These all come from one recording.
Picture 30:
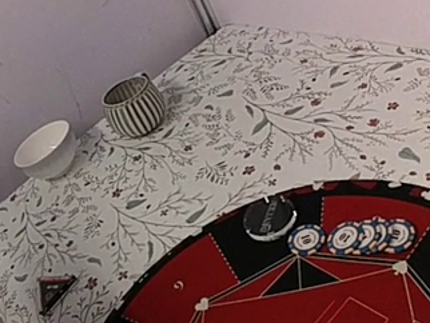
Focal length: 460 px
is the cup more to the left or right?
Left
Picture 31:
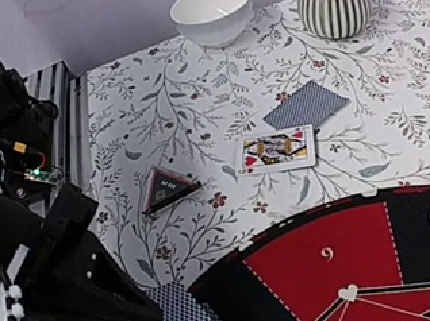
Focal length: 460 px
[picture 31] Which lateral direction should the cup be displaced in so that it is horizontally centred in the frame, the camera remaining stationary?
Left
